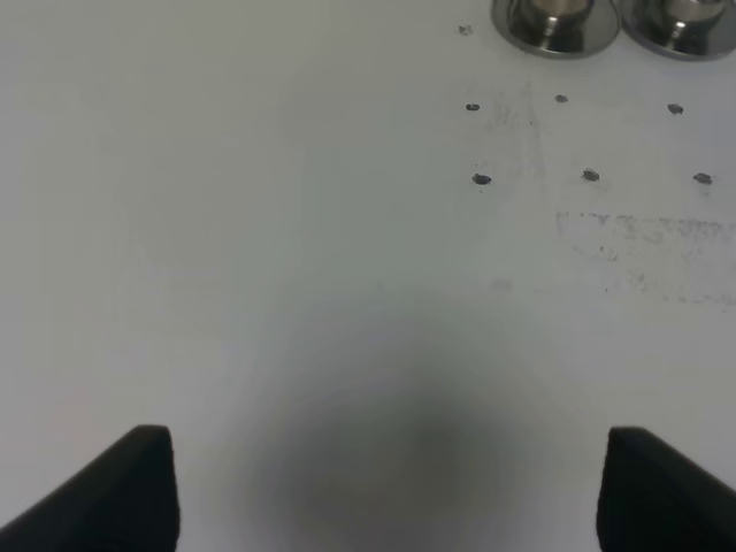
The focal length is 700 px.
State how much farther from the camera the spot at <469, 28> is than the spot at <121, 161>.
I'd say 87 mm.
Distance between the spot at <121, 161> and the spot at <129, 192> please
~27 mm
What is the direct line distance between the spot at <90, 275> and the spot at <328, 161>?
Around 155 mm.
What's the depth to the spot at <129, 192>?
About 419 mm.
